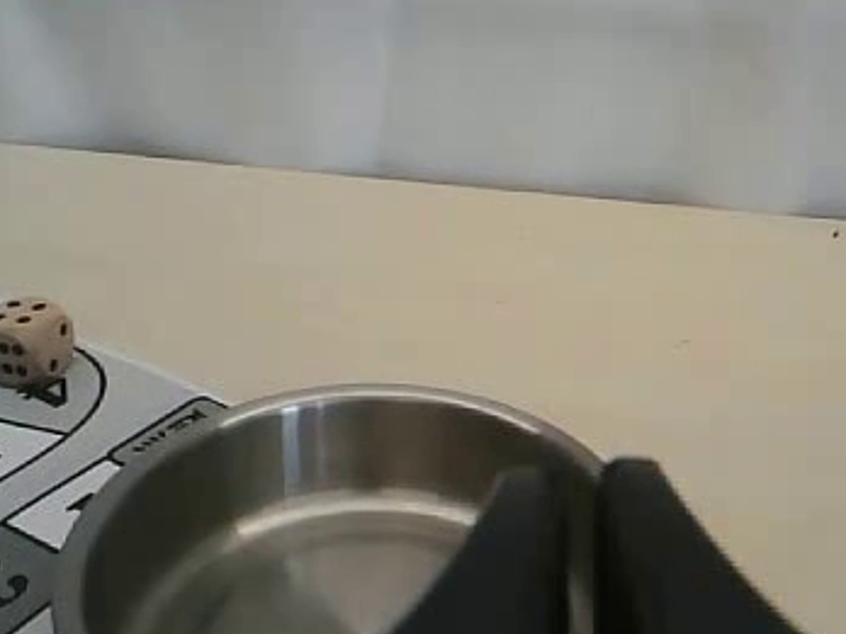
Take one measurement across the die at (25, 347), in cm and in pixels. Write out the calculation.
Actual size ≈ 3.7 cm
Endpoints: (25, 297), (25, 385)
Size in pixels = 385 - 297 = 88 px
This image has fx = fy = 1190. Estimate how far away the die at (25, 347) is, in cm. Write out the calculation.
Distance = focal length · actual size / size in pixels = 1190 · 3.7 / 88 = 50.0 cm
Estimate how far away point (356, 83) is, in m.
0.71
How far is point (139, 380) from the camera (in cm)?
52.1
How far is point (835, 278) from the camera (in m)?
0.66
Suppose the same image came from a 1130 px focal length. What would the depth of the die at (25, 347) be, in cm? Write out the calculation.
Distance = focal length · actual size / size in pixels = 1130 · 3.7 / 88 = 47.5 cm
